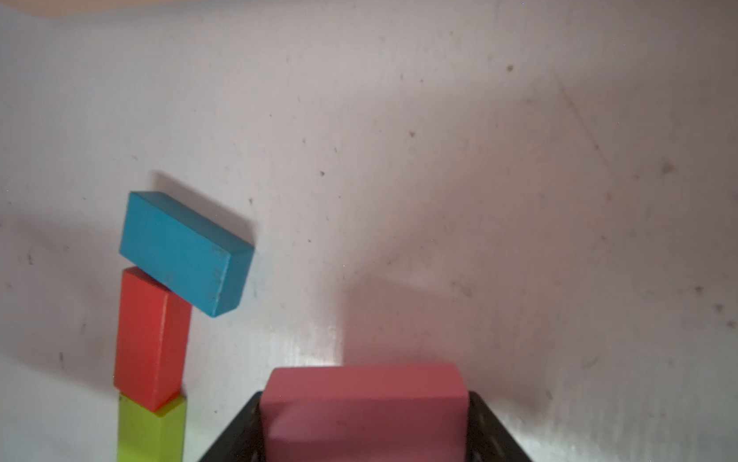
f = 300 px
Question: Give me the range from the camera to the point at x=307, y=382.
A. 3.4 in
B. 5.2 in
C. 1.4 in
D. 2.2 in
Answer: A

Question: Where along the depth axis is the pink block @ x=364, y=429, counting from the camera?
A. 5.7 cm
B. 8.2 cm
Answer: B

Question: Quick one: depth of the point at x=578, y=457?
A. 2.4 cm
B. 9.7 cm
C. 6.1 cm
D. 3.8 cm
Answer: B

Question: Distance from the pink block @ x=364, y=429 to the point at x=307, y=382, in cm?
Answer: 2.0 cm

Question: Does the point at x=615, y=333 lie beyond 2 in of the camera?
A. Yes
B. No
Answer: A

